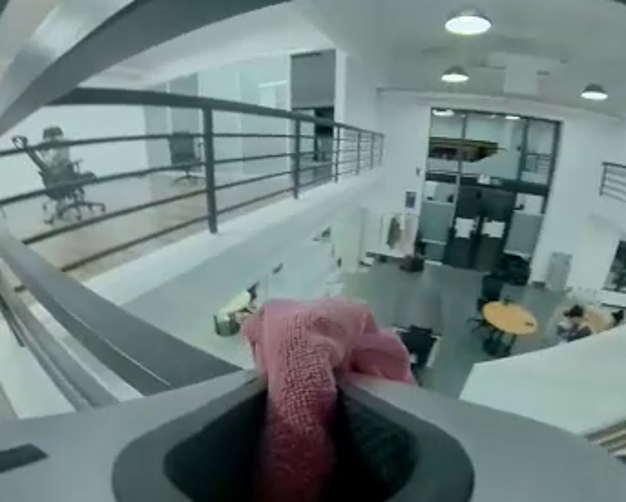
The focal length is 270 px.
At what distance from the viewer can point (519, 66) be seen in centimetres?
444.4

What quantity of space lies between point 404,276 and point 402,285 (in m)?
0.64

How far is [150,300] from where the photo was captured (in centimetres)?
127.4

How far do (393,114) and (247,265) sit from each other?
298.33 inches

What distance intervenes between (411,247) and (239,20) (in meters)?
7.79

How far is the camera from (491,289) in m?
5.56

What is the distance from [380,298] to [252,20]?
7201 millimetres

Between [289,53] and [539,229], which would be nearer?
[289,53]

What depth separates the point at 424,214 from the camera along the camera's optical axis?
8.71 metres

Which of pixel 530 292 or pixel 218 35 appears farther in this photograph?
pixel 530 292

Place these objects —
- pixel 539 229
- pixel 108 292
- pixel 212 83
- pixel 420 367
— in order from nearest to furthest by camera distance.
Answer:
1. pixel 108 292
2. pixel 420 367
3. pixel 212 83
4. pixel 539 229

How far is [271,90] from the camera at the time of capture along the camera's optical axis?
518.5 cm

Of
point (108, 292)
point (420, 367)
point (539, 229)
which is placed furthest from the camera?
point (539, 229)

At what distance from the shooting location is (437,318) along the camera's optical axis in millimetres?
4790

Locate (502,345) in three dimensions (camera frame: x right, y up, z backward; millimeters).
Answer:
(3941, -1984, -5035)

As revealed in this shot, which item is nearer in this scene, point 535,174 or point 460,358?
point 460,358

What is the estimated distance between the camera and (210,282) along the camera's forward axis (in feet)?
5.61

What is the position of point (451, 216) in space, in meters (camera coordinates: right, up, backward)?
(4.440, 1.083, -8.359)

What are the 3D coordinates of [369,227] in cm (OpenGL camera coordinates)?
(189.2, 78.7, -915.7)

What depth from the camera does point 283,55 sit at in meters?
4.82

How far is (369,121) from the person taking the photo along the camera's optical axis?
21.929ft

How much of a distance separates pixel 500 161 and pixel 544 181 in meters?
1.50

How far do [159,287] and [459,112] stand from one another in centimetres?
896.4
